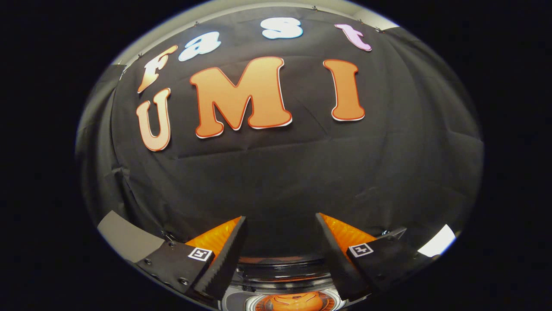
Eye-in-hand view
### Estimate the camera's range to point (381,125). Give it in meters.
Roughly 0.508 meters from the viewpoint.

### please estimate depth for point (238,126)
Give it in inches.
About 18.6 inches from the camera.

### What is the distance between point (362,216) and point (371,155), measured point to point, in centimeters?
I'd say 45.3 centimeters.

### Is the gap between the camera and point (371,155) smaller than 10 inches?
nope

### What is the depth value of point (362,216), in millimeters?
Point (362,216) sits about 697 millimeters away.

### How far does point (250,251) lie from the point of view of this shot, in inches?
The camera is 28.5 inches from point (250,251).

